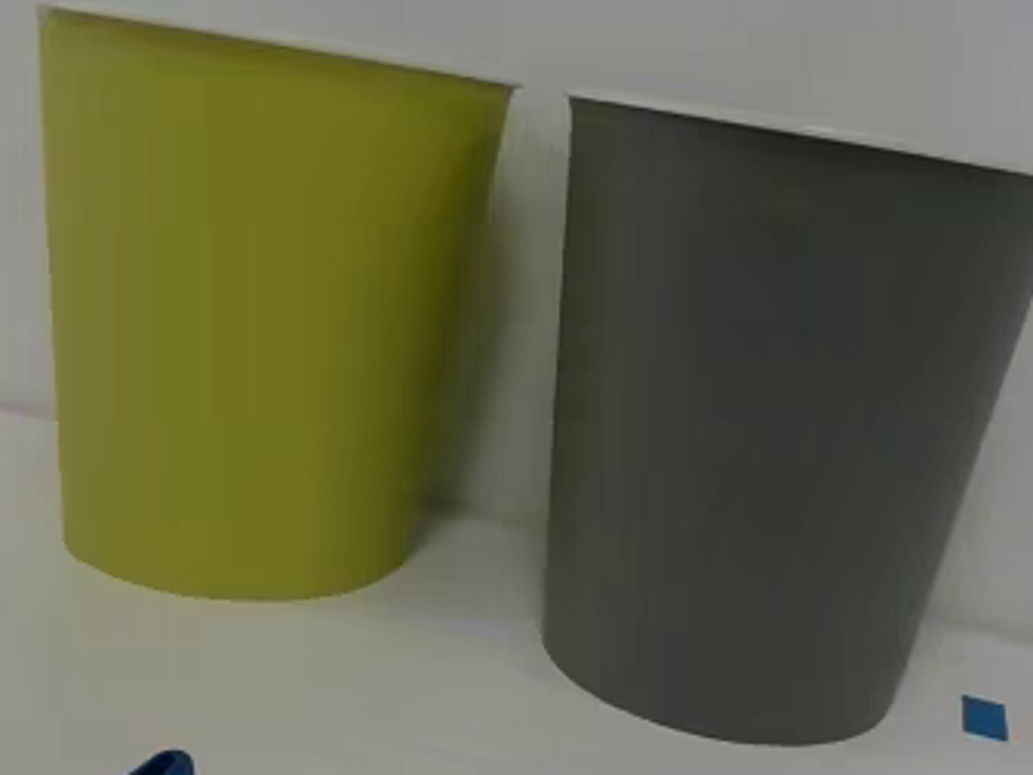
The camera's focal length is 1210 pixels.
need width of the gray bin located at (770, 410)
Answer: Somewhere near 16.3 centimeters.
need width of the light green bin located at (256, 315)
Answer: Somewhere near 16.3 centimeters.
